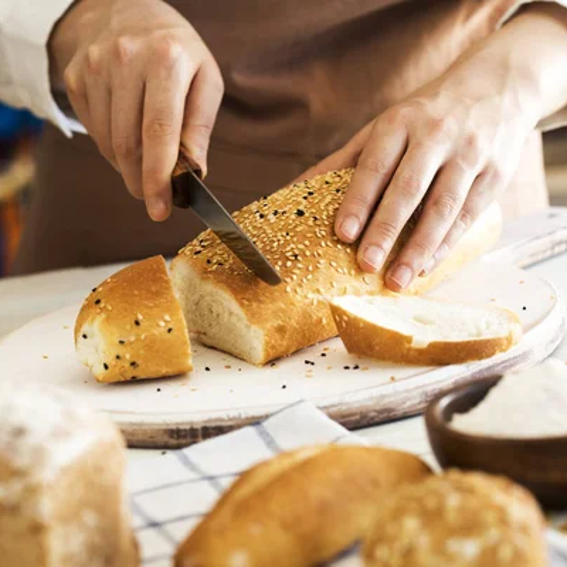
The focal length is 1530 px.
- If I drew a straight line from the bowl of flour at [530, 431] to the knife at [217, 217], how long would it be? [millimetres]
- around 369 mm
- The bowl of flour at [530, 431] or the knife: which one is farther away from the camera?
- the knife
